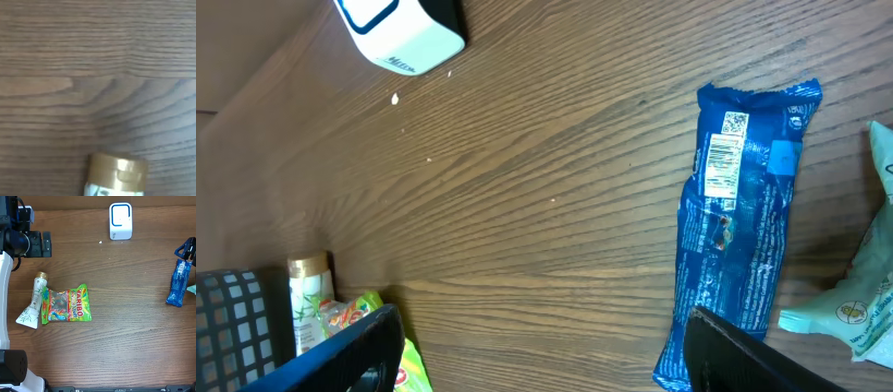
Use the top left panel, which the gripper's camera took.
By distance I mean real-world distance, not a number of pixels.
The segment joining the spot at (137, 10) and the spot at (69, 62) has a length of 0.08 metres.
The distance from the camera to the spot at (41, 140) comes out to 0.36 metres.
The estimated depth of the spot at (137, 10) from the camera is 0.37 metres.
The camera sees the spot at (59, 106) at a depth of 0.37 metres.
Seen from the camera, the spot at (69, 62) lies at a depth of 0.37 metres.
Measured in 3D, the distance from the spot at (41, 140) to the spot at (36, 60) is 0.07 metres.
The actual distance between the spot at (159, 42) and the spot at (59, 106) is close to 0.11 metres.
